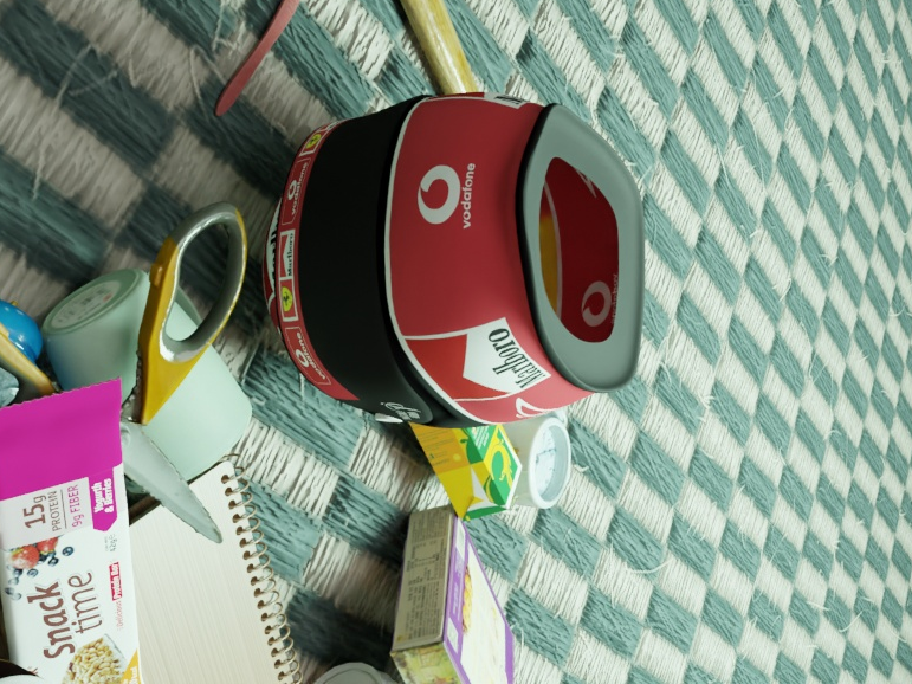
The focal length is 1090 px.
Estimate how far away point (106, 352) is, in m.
0.569
